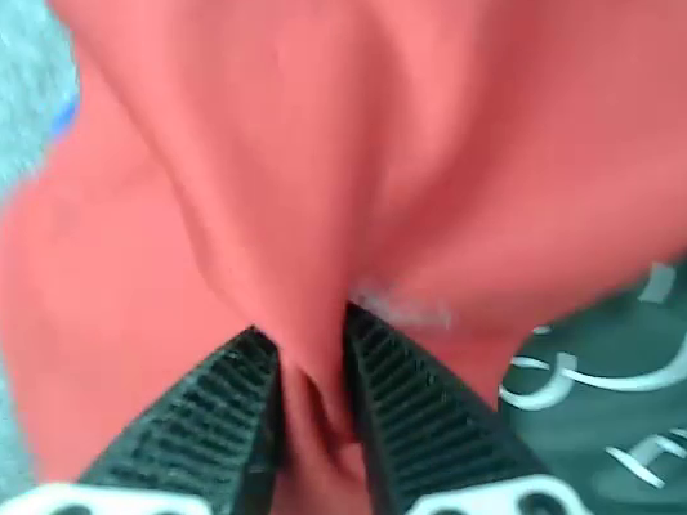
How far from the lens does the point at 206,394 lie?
4.01 inches

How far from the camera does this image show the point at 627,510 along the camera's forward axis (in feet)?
0.669

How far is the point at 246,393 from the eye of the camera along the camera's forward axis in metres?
0.103

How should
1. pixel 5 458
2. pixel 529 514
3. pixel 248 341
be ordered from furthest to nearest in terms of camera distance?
1. pixel 5 458
2. pixel 248 341
3. pixel 529 514

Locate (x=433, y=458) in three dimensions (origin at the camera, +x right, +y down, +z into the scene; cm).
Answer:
(1.4, 3.0, 8.9)

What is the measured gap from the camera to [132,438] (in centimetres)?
9.2

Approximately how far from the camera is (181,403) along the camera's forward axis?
0.100 meters

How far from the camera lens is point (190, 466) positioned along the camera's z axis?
8.8 centimetres

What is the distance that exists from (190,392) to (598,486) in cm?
16.2

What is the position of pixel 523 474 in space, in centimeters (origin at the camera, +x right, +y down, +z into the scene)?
(2.6, 3.1, 8.5)

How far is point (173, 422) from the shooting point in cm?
9.5

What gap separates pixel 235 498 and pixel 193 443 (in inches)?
0.49

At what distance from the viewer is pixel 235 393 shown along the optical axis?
0.337ft

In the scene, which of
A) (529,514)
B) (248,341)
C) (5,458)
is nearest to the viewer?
(529,514)

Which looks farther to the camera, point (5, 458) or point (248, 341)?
point (5, 458)

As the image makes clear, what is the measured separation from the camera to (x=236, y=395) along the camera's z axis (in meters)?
0.102

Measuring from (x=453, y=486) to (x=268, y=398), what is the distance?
3.6 centimetres

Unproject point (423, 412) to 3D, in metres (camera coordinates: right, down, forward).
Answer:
(0.013, 0.026, 0.098)

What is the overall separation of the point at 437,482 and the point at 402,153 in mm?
81

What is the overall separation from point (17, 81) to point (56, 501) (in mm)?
222

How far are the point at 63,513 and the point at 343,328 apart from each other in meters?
0.066

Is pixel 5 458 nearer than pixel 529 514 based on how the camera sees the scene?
No
